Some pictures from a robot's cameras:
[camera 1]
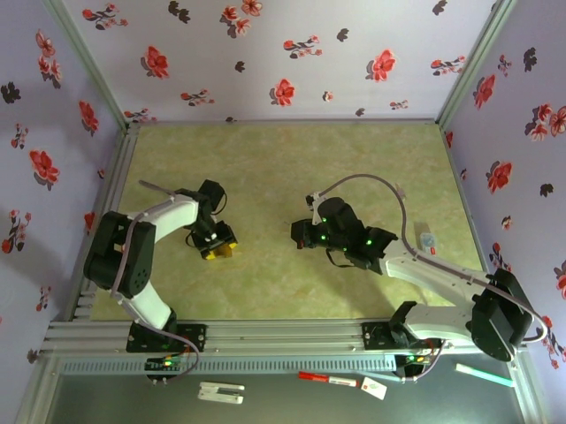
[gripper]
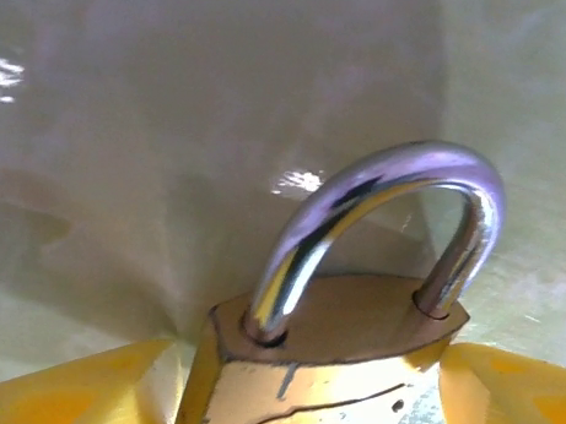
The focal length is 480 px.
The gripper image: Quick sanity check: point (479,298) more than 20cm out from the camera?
nope
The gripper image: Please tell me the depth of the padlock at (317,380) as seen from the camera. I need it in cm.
7.7
